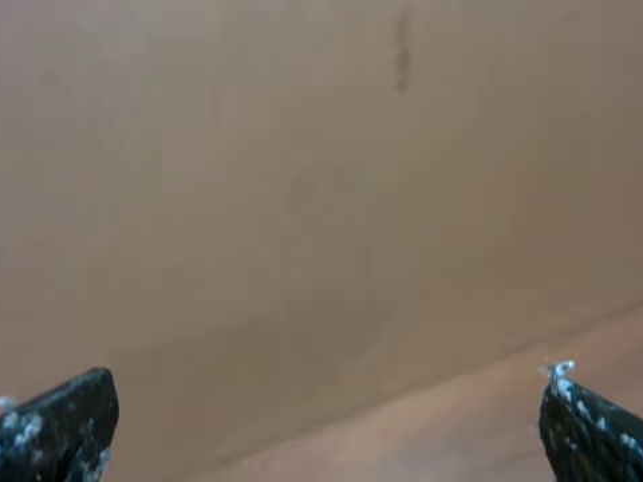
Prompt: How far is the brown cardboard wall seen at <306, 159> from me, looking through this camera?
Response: 48.8 centimetres

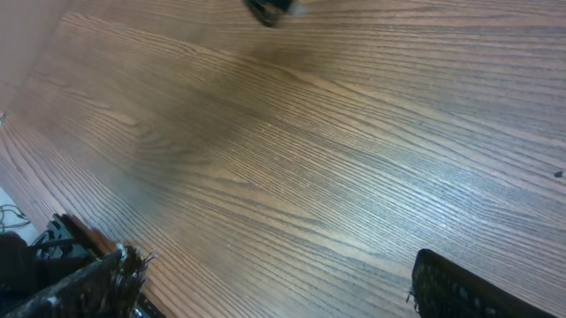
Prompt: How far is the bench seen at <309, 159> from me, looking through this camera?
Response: 34.9 centimetres

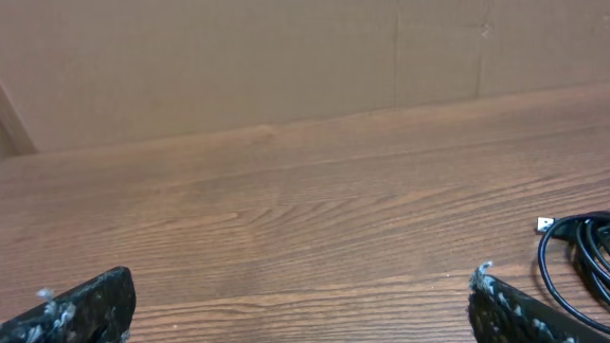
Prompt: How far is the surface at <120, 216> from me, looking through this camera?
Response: 43.6 centimetres

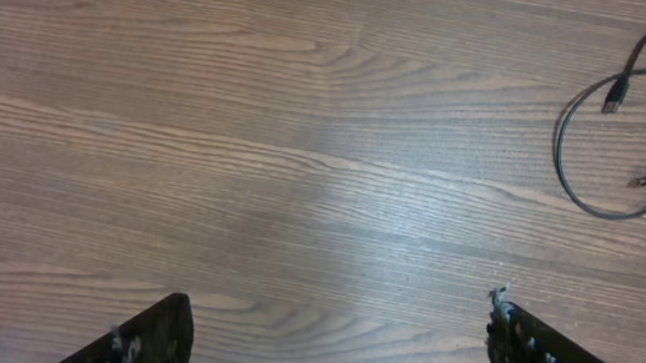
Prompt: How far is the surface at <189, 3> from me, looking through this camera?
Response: 46.3 centimetres

